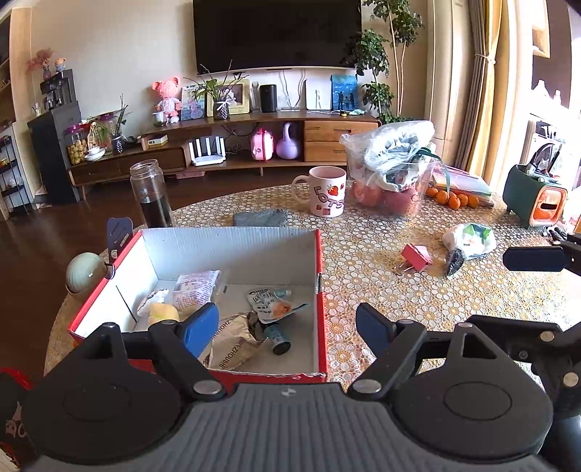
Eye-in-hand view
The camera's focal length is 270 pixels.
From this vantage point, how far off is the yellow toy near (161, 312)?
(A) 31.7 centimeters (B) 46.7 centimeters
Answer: (A) 31.7 centimeters
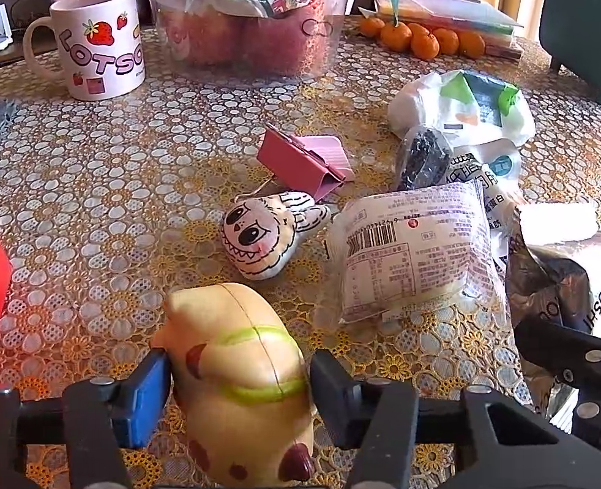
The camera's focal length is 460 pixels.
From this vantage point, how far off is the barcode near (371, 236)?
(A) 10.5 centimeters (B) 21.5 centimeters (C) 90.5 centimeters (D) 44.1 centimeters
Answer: (B) 21.5 centimeters
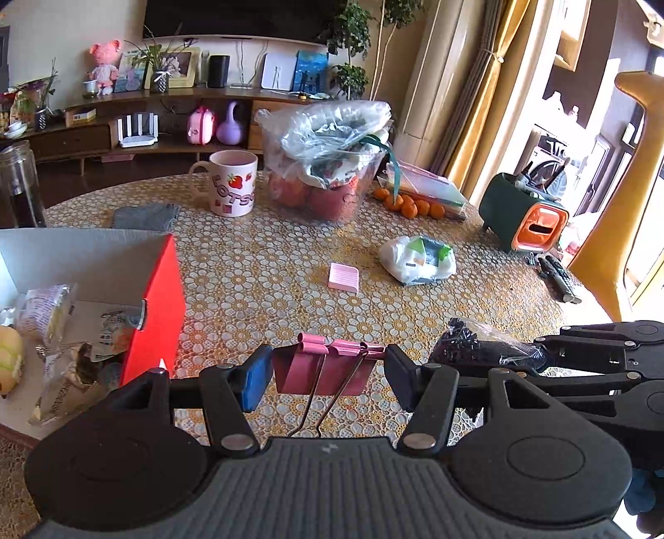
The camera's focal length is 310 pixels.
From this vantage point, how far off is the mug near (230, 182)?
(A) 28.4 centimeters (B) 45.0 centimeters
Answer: (B) 45.0 centimeters
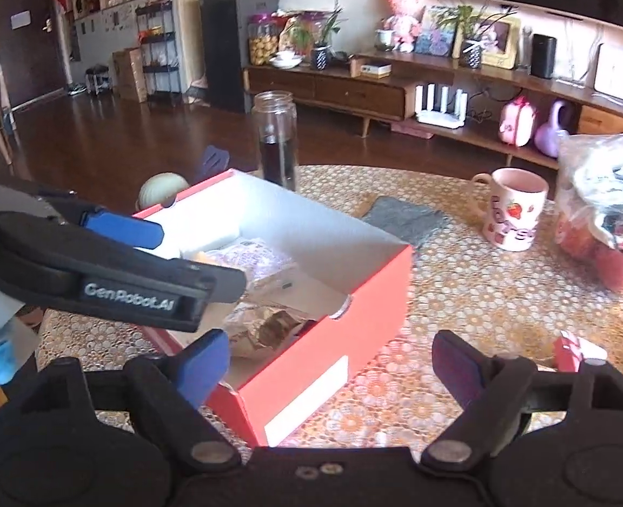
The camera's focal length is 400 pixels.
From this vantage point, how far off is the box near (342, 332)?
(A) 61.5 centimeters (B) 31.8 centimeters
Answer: (B) 31.8 centimeters
